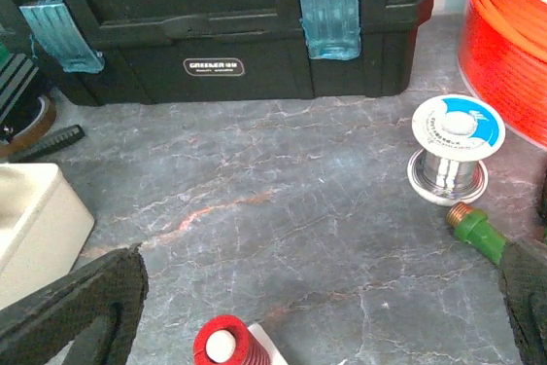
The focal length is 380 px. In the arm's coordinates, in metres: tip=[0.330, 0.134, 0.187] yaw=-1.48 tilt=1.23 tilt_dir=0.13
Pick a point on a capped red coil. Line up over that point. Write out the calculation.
Capped red coil: at (221, 346)
Spot straight below the gripper: below the picture
Gap right in the picture ≈ -0.058 m
Gap up in the picture ≈ 0.009 m
Picture right, in the arm's axes = (cos(yaw), sin(yaw)) = (cos(-1.48), sin(-1.48)) = (0.091, -0.996)
Picture up, in the arm's axes = (-sin(yaw), cos(yaw)) = (0.996, 0.091)
Move = gap right * picture right + gap up * picture up = -0.058 * (0.091, -0.996) + 0.009 * (0.996, 0.091) = (0.004, 0.059) m
Target = tip + move = (0.330, 0.134) + (0.004, 0.059) = (0.334, 0.193) m
Distance to move = sqrt(0.004^2 + 0.059^2) = 0.059 m
Lined up before moving (within 0.02 m)? 0.059 >= 0.02, so no
